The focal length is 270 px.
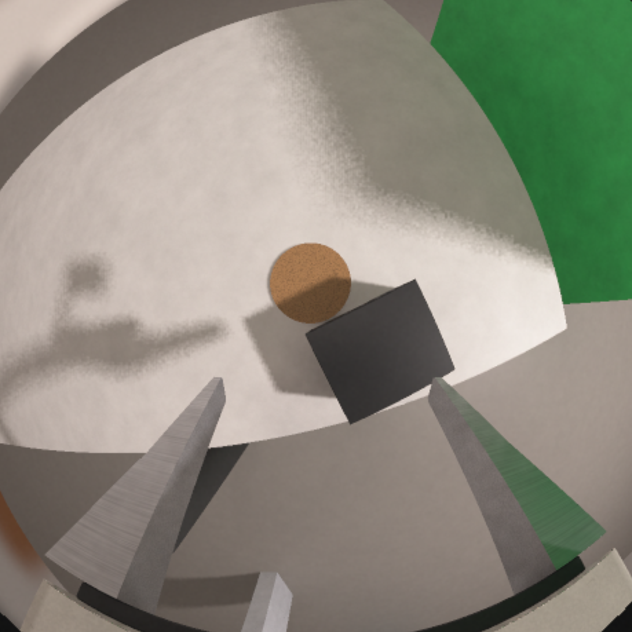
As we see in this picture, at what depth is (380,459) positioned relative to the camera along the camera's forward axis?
94.3cm

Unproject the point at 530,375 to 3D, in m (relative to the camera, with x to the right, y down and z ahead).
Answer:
(0.921, 0.267, 0.905)

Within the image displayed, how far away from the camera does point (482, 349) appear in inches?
11.17

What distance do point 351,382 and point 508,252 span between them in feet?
0.854

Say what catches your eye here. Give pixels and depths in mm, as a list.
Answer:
- box [380, 351]: 217 mm
- coaster [310, 282]: 291 mm

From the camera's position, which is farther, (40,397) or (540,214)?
(540,214)

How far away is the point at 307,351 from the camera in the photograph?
0.969 feet

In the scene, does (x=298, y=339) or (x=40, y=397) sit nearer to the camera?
(x=298, y=339)

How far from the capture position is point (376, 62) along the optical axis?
28.8cm

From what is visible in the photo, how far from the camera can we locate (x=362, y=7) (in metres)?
0.288

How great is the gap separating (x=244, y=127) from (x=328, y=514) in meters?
1.290

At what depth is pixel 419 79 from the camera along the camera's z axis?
285mm

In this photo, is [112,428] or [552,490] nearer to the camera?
[552,490]

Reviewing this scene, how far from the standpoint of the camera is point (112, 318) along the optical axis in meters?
0.311

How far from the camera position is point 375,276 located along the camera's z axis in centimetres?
29.1

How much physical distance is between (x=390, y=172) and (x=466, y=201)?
0.337 ft

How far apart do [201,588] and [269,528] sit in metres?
0.918

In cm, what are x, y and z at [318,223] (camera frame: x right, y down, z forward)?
(0.3, -10.3, 29.4)
